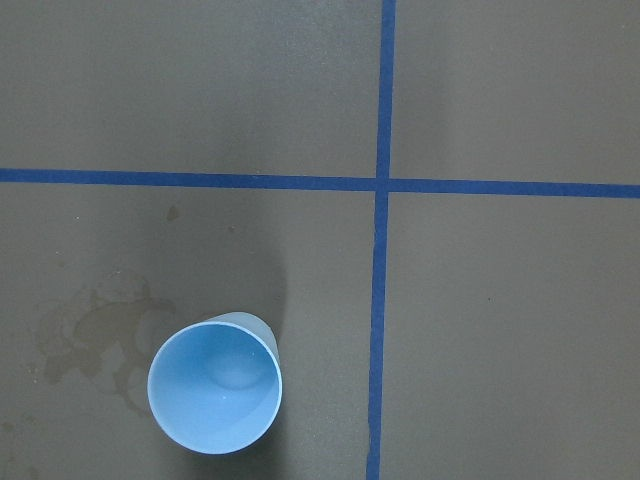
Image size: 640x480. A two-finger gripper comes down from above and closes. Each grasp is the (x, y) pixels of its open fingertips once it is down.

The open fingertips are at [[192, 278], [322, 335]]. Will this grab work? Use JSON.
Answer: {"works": false, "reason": "slips"}

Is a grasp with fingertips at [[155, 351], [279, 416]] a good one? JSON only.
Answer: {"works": true}

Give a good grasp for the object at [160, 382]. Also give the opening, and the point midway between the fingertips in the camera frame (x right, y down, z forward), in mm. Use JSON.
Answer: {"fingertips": [[161, 337], [284, 409]], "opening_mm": 90, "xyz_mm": [-61, 86, 292]}

